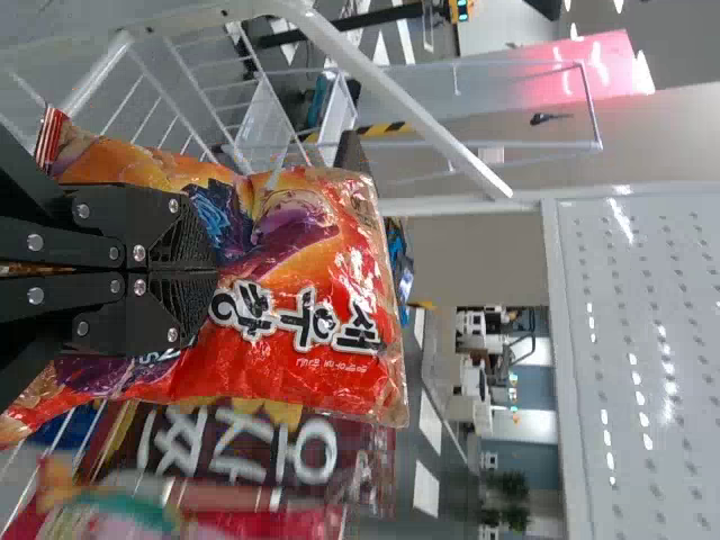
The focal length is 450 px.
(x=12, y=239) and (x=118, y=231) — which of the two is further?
(x=118, y=231)

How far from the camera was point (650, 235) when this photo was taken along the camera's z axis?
16.44 inches

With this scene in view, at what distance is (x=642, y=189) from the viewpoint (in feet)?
1.471

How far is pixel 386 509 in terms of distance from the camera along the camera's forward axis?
13.65 inches

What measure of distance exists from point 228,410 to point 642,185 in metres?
0.451

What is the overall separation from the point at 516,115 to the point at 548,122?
15.7 cm

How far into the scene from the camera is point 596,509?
1.017 ft

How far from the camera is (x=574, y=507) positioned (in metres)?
0.313

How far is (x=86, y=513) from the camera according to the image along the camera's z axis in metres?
0.274

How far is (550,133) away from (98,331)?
210.0 centimetres

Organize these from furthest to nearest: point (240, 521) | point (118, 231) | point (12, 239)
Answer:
1. point (240, 521)
2. point (118, 231)
3. point (12, 239)

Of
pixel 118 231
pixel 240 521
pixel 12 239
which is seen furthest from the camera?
pixel 240 521

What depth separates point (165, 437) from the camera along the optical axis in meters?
0.334

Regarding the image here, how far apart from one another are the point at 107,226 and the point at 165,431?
261 mm

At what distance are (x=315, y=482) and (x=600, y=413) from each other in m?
0.227

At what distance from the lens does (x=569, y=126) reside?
1.901 metres

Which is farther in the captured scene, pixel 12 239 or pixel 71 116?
pixel 71 116

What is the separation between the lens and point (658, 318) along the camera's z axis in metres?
0.373

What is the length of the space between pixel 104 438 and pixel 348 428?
0.640 ft

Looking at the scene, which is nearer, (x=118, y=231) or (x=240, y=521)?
(x=118, y=231)

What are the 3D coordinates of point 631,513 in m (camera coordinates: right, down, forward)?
(0.185, 0.171, 0.304)

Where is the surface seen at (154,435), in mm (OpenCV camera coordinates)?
(-160, 129, 335)

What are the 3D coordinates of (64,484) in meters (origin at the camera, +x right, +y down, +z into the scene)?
(-0.196, 0.142, 0.287)
